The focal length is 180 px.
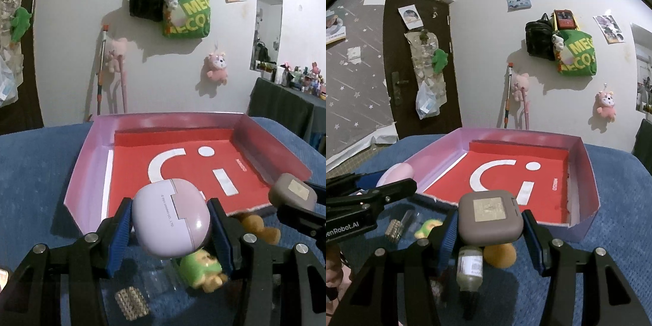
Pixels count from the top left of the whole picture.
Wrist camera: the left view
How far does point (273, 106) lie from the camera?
3.833ft

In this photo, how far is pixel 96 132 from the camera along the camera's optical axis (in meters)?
0.322

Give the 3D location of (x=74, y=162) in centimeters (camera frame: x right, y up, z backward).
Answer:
(-16.9, 0.0, -31.8)

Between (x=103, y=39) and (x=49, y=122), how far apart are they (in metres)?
0.845

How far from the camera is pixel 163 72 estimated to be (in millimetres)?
1240

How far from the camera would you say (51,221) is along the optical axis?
20.7 cm

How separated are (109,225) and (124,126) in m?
0.283

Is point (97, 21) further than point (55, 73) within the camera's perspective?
No

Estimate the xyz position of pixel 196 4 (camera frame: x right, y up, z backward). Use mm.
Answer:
(202, 998, -820)

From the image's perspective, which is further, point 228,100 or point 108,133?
point 228,100

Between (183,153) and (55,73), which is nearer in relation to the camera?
(183,153)

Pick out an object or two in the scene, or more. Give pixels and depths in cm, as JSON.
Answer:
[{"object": "open box", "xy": [272, 147], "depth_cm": 28.9}, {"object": "lilac rounded case", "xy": [171, 219], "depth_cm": 9.6}]

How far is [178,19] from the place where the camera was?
885mm

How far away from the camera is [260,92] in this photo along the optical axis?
4.255 ft

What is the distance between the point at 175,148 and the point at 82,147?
188 mm

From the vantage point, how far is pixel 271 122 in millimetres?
537

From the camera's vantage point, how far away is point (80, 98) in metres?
1.276

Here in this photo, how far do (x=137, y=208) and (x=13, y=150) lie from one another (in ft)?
1.414
